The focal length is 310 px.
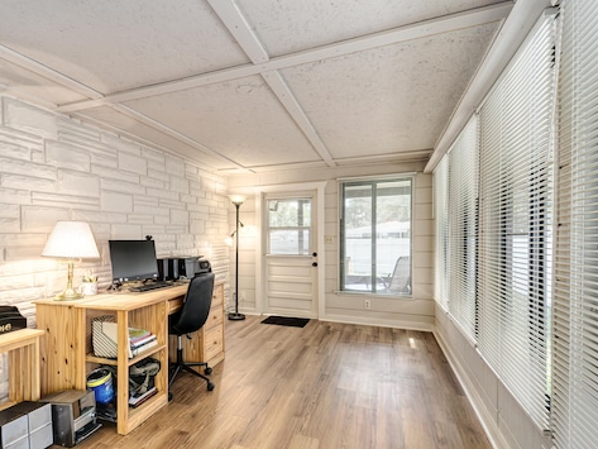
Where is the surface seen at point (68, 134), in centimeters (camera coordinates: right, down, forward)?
(-194, -75, 242)

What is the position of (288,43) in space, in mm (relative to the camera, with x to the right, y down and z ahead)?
(-75, -967, 1747)

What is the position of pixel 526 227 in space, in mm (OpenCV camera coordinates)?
(1086, 21, 1698)

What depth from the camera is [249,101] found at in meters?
2.40

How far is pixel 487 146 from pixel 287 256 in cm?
326

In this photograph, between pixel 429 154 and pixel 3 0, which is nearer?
pixel 3 0

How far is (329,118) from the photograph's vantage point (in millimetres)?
2838

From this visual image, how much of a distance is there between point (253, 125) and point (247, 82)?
0.80 m

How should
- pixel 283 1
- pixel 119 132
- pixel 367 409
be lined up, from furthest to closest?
pixel 119 132 > pixel 367 409 > pixel 283 1

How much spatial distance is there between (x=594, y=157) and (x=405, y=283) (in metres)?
3.64

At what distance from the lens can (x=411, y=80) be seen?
2252 mm

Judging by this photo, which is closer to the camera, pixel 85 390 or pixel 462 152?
pixel 85 390

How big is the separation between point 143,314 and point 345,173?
3417 millimetres

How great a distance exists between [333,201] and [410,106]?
225cm

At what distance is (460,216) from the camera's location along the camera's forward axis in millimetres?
3027

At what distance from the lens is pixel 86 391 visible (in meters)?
1.87

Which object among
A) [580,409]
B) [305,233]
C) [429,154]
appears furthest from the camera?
[305,233]

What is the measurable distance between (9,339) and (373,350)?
3298 mm

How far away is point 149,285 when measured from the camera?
2686 millimetres

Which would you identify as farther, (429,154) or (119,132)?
(429,154)

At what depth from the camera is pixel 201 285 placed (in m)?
2.48

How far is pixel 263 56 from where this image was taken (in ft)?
5.96

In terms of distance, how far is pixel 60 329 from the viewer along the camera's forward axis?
1938 millimetres
